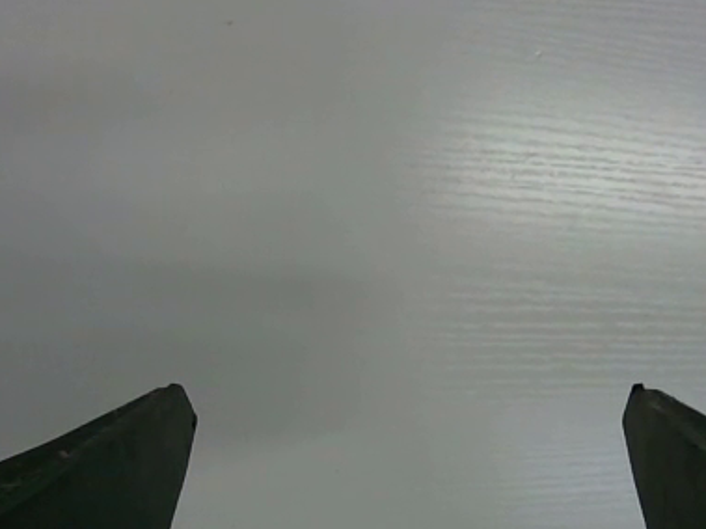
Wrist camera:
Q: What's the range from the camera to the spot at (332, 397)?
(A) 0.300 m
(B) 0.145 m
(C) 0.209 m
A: A
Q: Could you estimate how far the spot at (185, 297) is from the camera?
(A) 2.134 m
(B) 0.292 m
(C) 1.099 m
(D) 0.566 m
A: B
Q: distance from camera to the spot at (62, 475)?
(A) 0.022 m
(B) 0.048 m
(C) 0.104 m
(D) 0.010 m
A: C
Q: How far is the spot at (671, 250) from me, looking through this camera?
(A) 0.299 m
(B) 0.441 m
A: A
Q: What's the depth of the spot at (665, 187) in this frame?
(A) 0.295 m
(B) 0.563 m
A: A
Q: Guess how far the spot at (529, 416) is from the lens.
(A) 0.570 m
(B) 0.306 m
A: B
